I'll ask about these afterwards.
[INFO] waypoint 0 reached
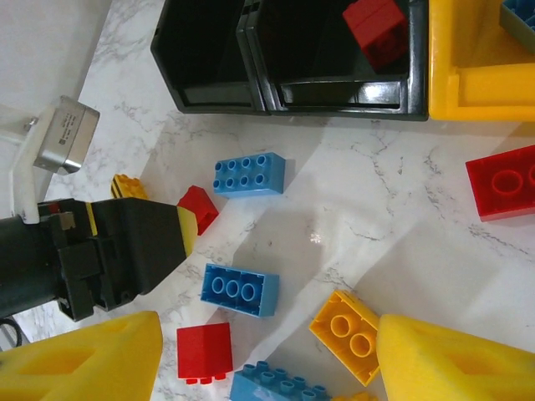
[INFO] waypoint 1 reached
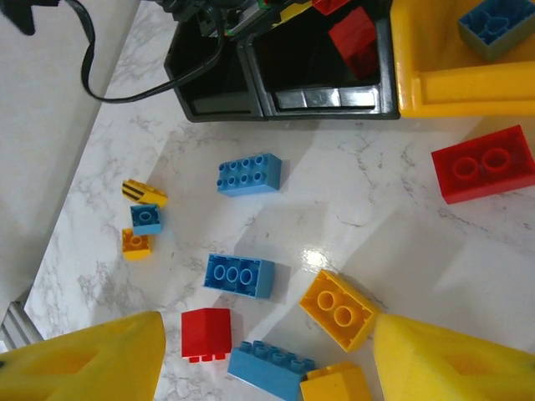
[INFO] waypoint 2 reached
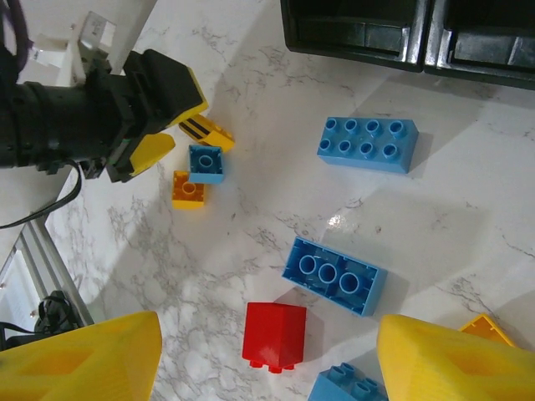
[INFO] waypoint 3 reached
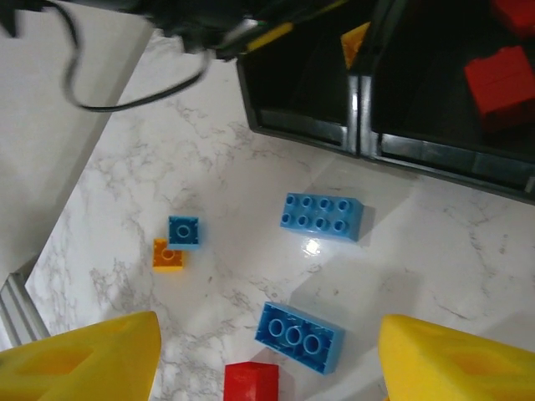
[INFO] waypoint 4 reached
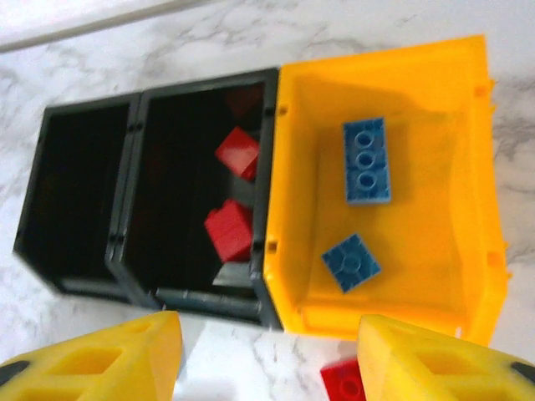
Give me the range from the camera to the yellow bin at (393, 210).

24.9 cm

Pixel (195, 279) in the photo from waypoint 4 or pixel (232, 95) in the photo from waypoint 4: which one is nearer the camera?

pixel (232, 95) in the photo from waypoint 4

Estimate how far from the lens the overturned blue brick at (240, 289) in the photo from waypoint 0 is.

25.7 cm

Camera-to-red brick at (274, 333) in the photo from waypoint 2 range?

21.8 cm

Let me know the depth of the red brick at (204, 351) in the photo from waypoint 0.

25.2 cm

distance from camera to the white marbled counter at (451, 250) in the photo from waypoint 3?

22.5 cm

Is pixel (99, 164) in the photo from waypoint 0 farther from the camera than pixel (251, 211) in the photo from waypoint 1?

yes

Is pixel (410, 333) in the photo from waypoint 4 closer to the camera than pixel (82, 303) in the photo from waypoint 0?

yes

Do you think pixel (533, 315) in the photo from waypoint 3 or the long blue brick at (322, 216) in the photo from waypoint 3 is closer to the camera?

pixel (533, 315) in the photo from waypoint 3

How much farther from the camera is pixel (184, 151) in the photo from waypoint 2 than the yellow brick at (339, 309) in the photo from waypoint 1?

15.4 cm

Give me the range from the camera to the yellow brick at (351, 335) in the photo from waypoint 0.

20.3 cm

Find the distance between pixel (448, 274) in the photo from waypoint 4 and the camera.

22.6 cm

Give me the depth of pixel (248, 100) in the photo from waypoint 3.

30.0 cm

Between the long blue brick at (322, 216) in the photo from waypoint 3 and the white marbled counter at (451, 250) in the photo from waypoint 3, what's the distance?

9.4 cm

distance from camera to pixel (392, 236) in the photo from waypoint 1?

23.5 cm

